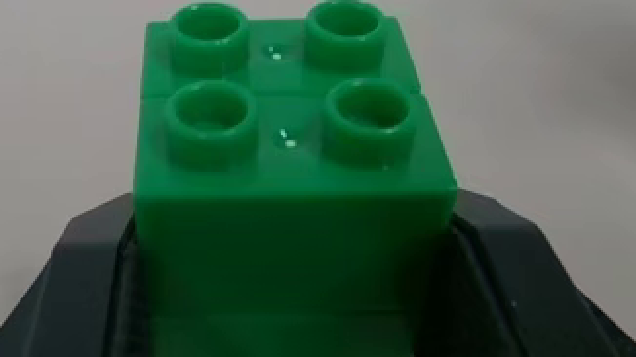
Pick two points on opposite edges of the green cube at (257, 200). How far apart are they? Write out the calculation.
True span ≈ 3.1 cm
Opposite edges: (135, 204), (453, 196)
Span in pixels = √((453 − 135)² + (204 − 196)²) = 318 px
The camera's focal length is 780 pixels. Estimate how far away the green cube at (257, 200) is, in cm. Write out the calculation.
Distance from the camera = focal length × true span / span in pixels = 780 × 3.1 / 318 = 7.6 cm
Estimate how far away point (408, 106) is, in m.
0.080
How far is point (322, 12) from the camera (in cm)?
9.3
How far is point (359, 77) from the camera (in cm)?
9.1
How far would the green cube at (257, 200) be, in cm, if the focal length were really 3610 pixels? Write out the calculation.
Distance from the camera = focal length × true span / span in pixels = 3610 × 3.1 / 318 = 35.2 cm
